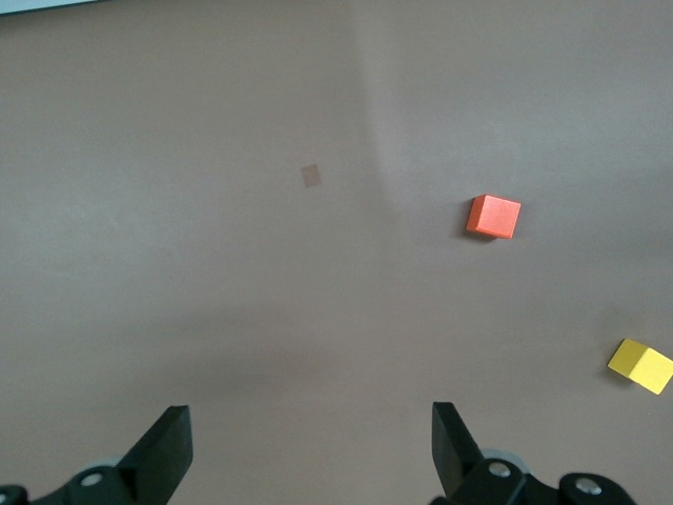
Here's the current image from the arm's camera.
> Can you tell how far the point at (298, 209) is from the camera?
Approximately 59cm.
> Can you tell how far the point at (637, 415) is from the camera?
Approximately 60cm.
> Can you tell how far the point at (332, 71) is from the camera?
Approximately 57cm.
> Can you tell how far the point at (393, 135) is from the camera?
Approximately 58cm.
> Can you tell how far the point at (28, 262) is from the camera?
Approximately 60cm.
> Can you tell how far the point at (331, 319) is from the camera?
Approximately 60cm.
